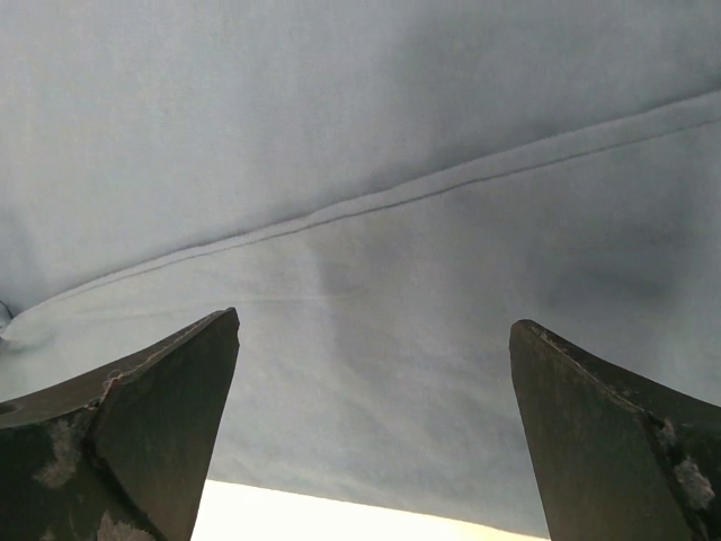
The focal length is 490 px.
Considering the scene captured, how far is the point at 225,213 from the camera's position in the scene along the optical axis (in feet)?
0.696

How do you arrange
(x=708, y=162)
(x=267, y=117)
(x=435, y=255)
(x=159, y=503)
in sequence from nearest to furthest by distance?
(x=159, y=503), (x=708, y=162), (x=435, y=255), (x=267, y=117)

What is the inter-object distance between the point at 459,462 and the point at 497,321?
59 mm

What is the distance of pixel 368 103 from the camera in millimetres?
168

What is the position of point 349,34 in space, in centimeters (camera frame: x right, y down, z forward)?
(-0.3, -8.0, 16.5)

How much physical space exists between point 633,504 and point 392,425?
0.407 feet

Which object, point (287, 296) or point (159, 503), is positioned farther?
point (287, 296)

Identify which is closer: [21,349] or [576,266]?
[576,266]

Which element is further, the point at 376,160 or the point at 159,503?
the point at 376,160

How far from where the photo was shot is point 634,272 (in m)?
0.138

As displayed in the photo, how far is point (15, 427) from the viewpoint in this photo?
6.4cm

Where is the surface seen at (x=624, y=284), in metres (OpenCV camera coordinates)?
(0.078, 0.004, 0.140)

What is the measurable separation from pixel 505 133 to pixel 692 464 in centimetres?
11.0

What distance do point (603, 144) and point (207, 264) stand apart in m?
0.167

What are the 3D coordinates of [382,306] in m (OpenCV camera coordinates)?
(0.008, 0.013, 0.183)

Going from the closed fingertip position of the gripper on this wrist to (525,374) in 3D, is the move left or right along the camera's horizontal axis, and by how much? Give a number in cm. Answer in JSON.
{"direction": "right", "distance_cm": 4.2}

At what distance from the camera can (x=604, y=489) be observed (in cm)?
8.6

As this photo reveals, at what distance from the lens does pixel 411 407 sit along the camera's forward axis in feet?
0.614

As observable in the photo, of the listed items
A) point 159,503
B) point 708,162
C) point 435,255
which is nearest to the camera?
point 159,503

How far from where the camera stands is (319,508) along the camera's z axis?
0.231 meters

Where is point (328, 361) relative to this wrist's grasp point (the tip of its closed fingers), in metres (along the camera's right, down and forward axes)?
(-0.017, 0.020, 0.053)

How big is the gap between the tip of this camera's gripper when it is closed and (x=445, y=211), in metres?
0.047

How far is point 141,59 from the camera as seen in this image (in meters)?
0.215

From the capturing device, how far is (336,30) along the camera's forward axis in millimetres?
167

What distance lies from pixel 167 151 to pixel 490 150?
14.5 cm

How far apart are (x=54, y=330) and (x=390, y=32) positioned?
267 millimetres

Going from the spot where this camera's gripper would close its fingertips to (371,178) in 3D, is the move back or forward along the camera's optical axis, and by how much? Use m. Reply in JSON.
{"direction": "forward", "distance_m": 0.025}
